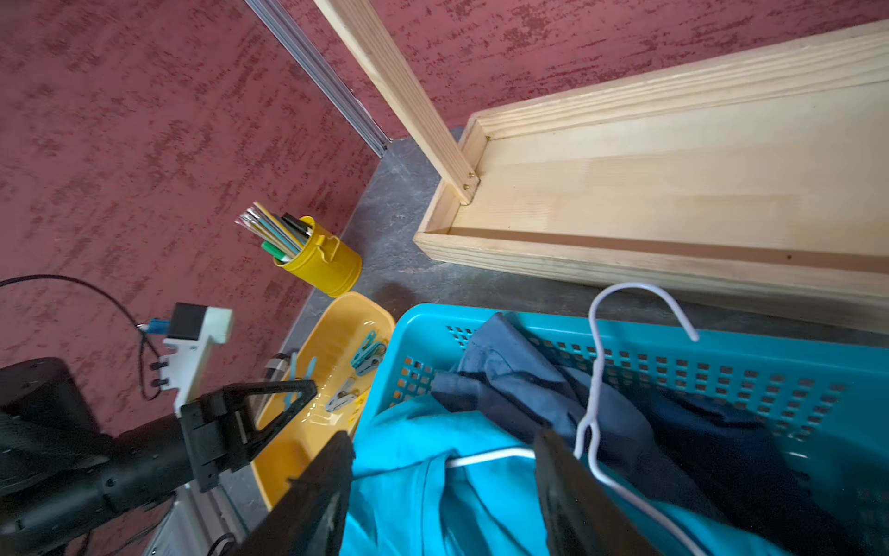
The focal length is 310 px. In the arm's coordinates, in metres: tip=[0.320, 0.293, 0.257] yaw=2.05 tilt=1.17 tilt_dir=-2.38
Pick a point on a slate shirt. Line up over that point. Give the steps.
Slate shirt: at (519, 385)
Where the gripper would land: (598, 491)
Gap right in the picture ≈ -0.021 m
Gap up in the picture ≈ 0.058 m
Picture right, in the arm's axes = (cos(yaw), sin(yaw)) = (cos(2.05), sin(2.05)) = (-0.461, 0.887)
Picture up, in the arm's axes = (-sin(yaw), cos(yaw)) = (-0.887, -0.461)
Move = gap right × picture right + gap up × picture up = -0.021 × (-0.461, 0.887) + 0.058 × (-0.887, -0.461) = (-0.042, -0.045) m
Goal = tip + move = (0.320, 0.293) + (-0.042, -0.045) = (0.278, 0.248) m
Length of the move = √((-0.042)² + (-0.045)²) = 0.062 m
Already lined up (within 0.02 m)? 0.062 ≥ 0.02, so no
